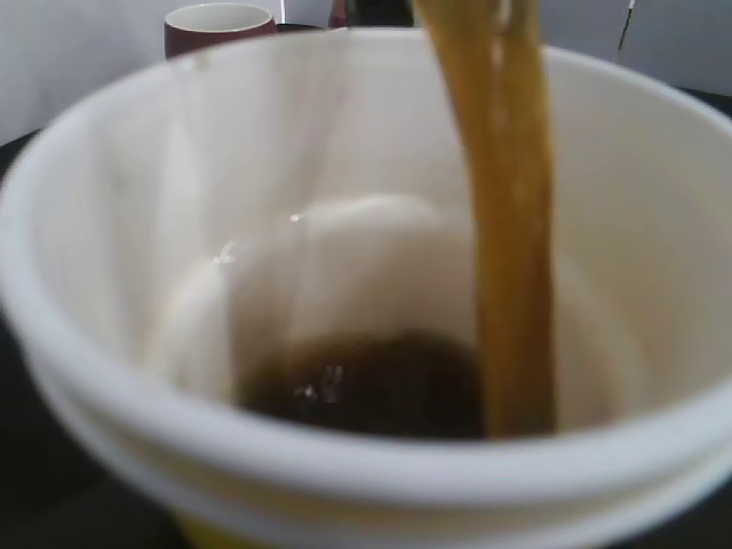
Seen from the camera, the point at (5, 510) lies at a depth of 7.8 in.
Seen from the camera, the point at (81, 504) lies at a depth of 7.9 in.
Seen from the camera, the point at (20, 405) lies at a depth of 9.2 in.
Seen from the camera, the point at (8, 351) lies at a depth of 10.0 in.
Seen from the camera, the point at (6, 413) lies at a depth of 9.1 in.
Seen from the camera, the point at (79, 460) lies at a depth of 8.4 in.
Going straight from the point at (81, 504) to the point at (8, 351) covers 3.6 in.
